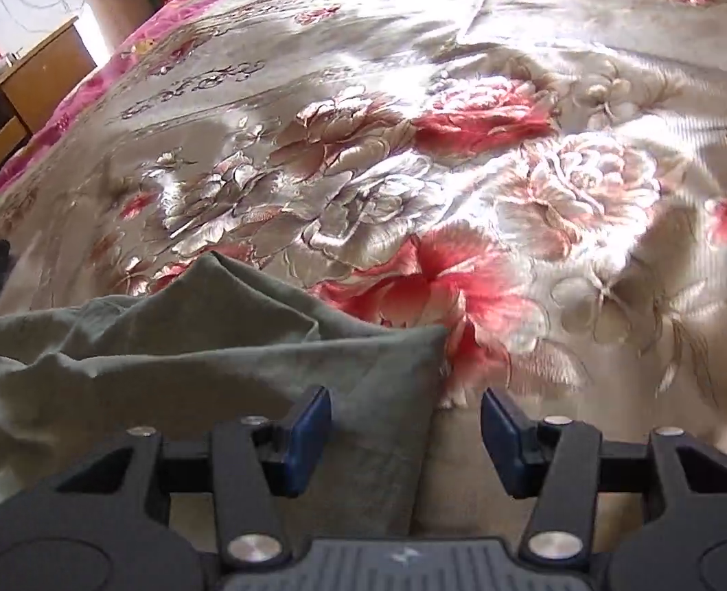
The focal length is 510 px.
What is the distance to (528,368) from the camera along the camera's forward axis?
0.184 meters

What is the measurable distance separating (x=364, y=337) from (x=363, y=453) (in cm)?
5.3

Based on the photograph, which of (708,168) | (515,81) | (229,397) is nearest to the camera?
(229,397)

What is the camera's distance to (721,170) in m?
0.207

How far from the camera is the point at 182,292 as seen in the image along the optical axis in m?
0.238

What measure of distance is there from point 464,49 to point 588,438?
14.80 inches

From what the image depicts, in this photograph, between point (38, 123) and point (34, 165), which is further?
point (38, 123)

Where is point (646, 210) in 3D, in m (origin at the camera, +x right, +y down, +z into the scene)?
(0.132, -0.039, 0.213)

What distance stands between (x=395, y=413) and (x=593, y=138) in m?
0.197

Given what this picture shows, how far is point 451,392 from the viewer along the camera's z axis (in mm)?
190

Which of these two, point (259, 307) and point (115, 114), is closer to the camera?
point (259, 307)

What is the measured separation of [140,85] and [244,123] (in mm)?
305

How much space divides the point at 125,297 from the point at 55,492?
232 millimetres

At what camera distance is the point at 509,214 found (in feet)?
0.801

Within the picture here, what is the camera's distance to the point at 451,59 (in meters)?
0.375

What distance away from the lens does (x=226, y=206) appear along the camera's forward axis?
0.345 m

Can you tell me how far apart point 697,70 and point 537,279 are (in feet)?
0.702

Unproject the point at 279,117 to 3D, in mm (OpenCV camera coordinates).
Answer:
(-73, -150, 414)

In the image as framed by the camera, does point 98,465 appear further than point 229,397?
No

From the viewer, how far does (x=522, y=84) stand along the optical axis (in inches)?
12.62

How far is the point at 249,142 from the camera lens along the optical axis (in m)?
0.401

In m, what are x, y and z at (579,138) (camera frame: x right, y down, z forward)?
(0.122, -0.089, 0.264)

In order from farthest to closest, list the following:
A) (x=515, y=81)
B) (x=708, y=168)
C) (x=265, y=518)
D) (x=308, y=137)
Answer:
(x=308, y=137)
(x=515, y=81)
(x=708, y=168)
(x=265, y=518)
